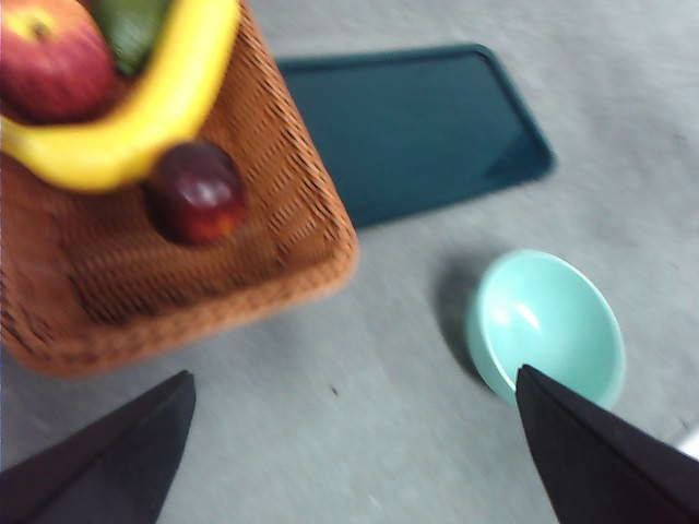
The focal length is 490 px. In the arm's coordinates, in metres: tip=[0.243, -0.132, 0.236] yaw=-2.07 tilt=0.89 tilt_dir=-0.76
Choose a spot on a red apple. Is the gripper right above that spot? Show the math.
Red apple: at (52, 60)
Going straight down, the gripper lands at: (252, 470)
Error right in the picture ≈ -0.142 m
Error up in the picture ≈ 0.199 m
Picture right, in the arm's axes = (cos(yaw), sin(yaw)) = (cos(-2.07), sin(-2.07)) = (-0.479, -0.878)
Picture up, in the arm's axes = (-sin(yaw), cos(yaw)) = (0.878, -0.479)
Move = error right · picture right + error up · picture up = -0.142 · (-0.479, -0.878) + 0.199 · (0.878, -0.479) = (0.243, 0.029) m
New position = tip + move = (0.243, -0.132) + (0.243, 0.029) = (0.486, -0.103) m
Distance to move = √(0.243² + 0.029²) = 0.245 m
Lined up (within 0.02 m)? 0.245 ≥ 0.02, so no
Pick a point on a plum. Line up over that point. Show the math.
Plum: at (197, 193)
Going straight down, the gripper lands at: (252, 470)
Error right in the picture ≈ -0.055 m
Error up in the picture ≈ 0.139 m
Picture right, in the arm's axes = (cos(yaw), sin(yaw)) = (cos(-2.07), sin(-2.07)) = (-0.479, -0.878)
Picture up, in the arm's axes = (-sin(yaw), cos(yaw)) = (0.878, -0.479)
Move = error right · picture right + error up · picture up = -0.055 · (-0.479, -0.878) + 0.139 · (0.878, -0.479) = (0.148, -0.018) m
New position = tip + move = (0.243, -0.132) + (0.148, -0.018) = (0.391, -0.150) m
Distance to move = √(0.148² + (-0.018)²) = 0.149 m
Already lined up (within 0.02 m)? 0.149 ≥ 0.02, so no
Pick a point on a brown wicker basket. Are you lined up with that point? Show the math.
Brown wicker basket: at (279, 218)
Going straight down, the gripper lands at: (252, 470)
Error right in the picture ≈ -0.002 m
Error up in the picture ≈ 0.161 m
Picture right, in the arm's axes = (cos(yaw), sin(yaw)) = (cos(-2.07), sin(-2.07)) = (-0.479, -0.878)
Picture up, in the arm's axes = (-sin(yaw), cos(yaw)) = (0.878, -0.479)
Move = error right · picture right + error up · picture up = -0.002 · (-0.479, -0.878) + 0.161 · (0.878, -0.479) = (0.142, -0.075) m
New position = tip + move = (0.243, -0.132) + (0.142, -0.075) = (0.385, -0.207) m
Distance to move = √(0.142² + (-0.075)²) = 0.161 m
Lined up (within 0.02 m)? 0.161 ≥ 0.02, so no
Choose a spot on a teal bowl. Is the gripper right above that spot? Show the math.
Teal bowl: at (546, 326)
Going straight down, the gripper lands at: (252, 470)
Error right in the picture ≈ 0.234 m
Error up in the picture ≈ 0.118 m
Picture right, in the arm's axes = (cos(yaw), sin(yaw)) = (cos(-2.07), sin(-2.07)) = (-0.479, -0.878)
Picture up, in the arm's axes = (-sin(yaw), cos(yaw)) = (0.878, -0.479)
Move = error right · picture right + error up · picture up = 0.234 · (-0.479, -0.878) + 0.118 · (0.878, -0.479) = (-0.008, -0.262) m
New position = tip + move = (0.243, -0.132) + (-0.008, -0.262) = (0.235, -0.394) m
Distance to move = √((-0.008)² + (-0.262)²) = 0.262 m
Lined up (within 0.02 m)? 0.262 ≥ 0.02, so no
